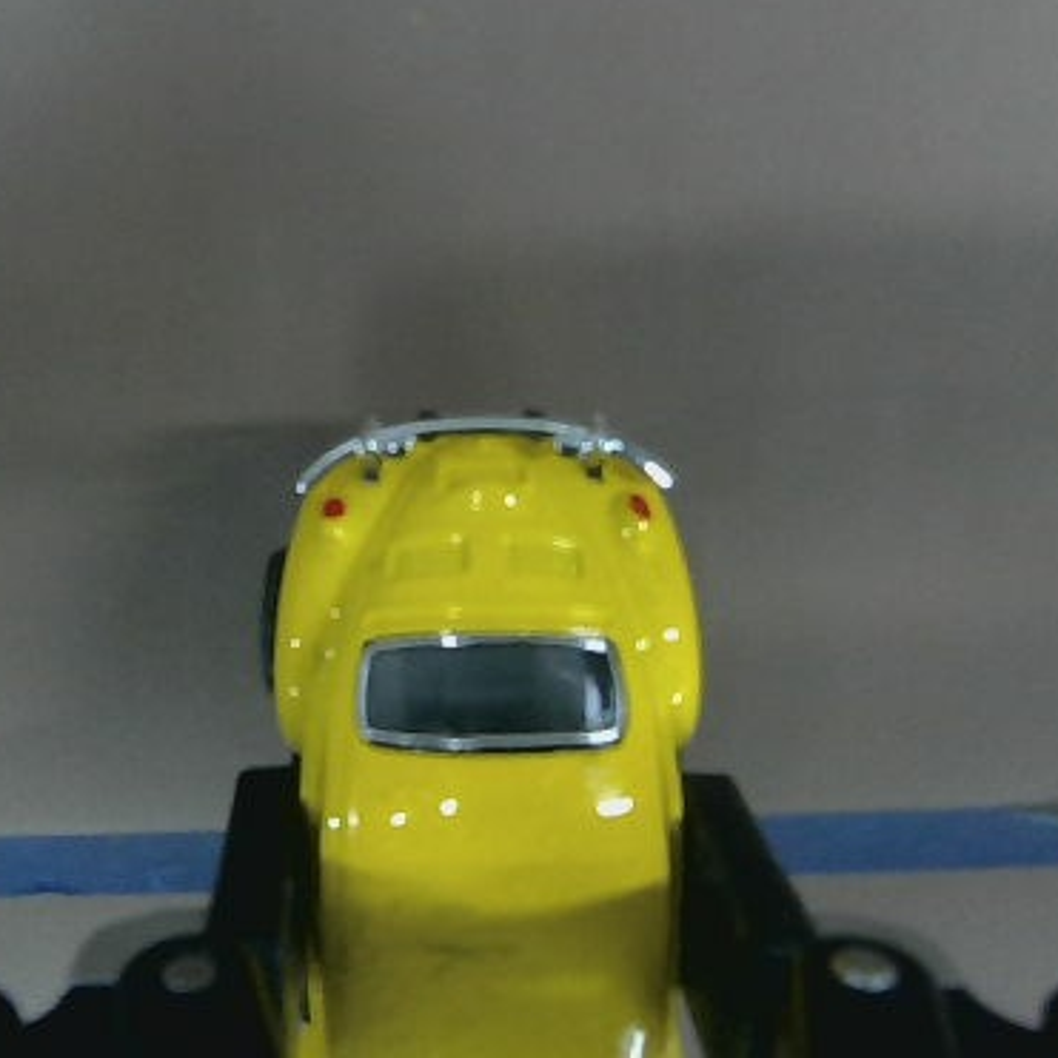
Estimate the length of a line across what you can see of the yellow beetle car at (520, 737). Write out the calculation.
True size: about 4.2 cm
Opposite edges: (286, 737), (688, 737)
Size in the image = 688 - 286 = 402 px
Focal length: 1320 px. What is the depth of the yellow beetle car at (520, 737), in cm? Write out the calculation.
Distance from the camera = focal length * true size / size in the image = 1320 * 4.2 / 402 = 13.8 cm
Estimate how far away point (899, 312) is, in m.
0.17
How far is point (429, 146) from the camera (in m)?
0.17
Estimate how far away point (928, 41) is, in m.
0.16
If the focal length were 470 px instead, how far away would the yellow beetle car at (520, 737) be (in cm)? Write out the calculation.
Distance from the camera = focal length * true size / size in the image = 470 * 4.2 / 402 = 4.9 cm
